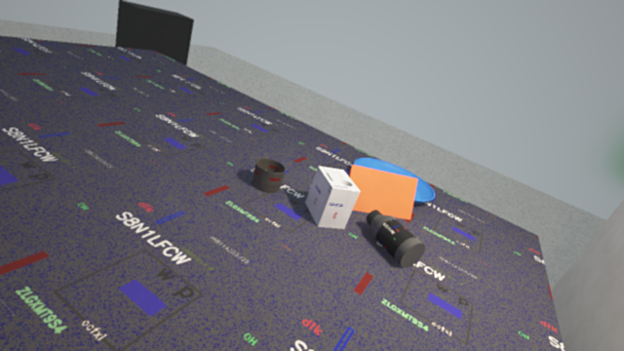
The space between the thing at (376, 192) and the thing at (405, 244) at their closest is 2.1 in.
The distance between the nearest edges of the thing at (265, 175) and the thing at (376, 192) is 5.0 in.
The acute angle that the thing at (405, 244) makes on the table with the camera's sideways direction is 60 deg.
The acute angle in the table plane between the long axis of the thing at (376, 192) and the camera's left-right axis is 12 deg.
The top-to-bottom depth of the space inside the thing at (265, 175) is 1.5 in.
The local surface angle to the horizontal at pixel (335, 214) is 90 deg.
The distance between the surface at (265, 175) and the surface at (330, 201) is 5.2 in.
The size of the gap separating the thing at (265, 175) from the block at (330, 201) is 2.2 in.
